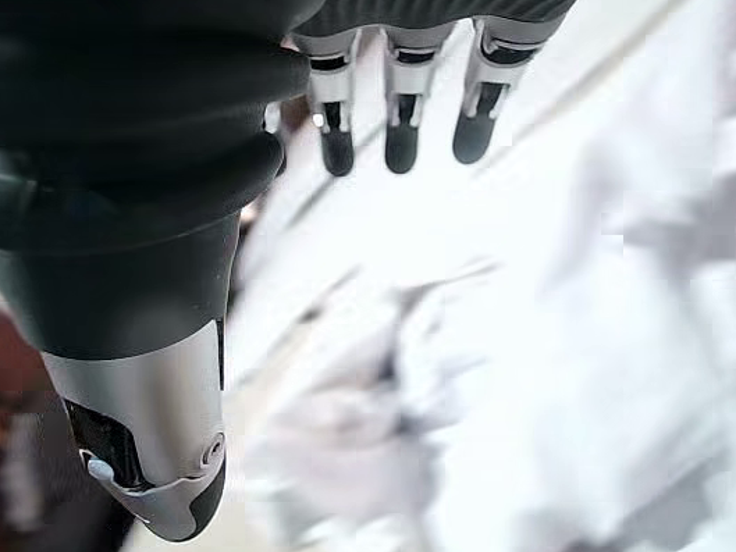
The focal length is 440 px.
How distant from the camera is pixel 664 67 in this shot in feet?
1.136

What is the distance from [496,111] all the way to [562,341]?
0.512 feet

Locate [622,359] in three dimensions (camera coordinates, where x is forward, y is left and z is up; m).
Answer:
(0.240, -0.131, -0.043)

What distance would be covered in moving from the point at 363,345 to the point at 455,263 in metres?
0.104

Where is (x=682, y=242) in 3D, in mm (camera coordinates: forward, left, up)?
(254, -170, 18)

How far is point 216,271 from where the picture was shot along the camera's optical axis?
0.249 feet

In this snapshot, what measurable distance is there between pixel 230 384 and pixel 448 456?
1.392 ft

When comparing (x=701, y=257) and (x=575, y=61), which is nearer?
(x=701, y=257)

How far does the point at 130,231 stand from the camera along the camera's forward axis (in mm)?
56

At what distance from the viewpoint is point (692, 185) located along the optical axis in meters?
0.272

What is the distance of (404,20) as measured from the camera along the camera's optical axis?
10.5cm

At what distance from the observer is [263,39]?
0.195 ft

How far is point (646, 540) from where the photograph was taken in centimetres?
20.2

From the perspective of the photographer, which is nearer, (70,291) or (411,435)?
(70,291)

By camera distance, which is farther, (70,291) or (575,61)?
(575,61)

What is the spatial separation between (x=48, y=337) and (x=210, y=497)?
0.185 ft

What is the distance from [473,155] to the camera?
0.177 m

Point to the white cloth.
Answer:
[580, 341]
